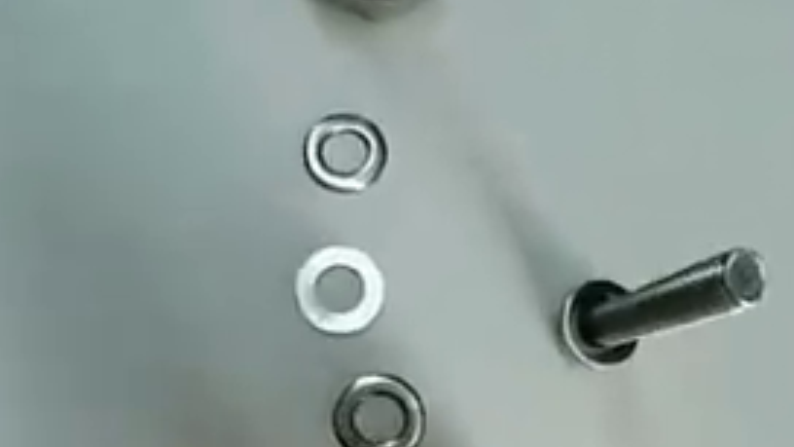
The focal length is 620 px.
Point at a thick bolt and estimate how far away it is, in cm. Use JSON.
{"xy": [611, 316], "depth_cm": 11.6}
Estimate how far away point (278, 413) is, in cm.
12.5
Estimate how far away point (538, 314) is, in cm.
13.2
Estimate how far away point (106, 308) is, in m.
0.131
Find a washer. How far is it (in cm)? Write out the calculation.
Position in the image: (340, 258)
Endpoints: (340, 246), (340, 334)
Size in pixels = 334 − 246 = 88 px
Real size ≈ 1.9 cm
Depth = focal length × real size ÷ size in pixels = 620 × 1.9 ÷ 88 = 13.4 cm
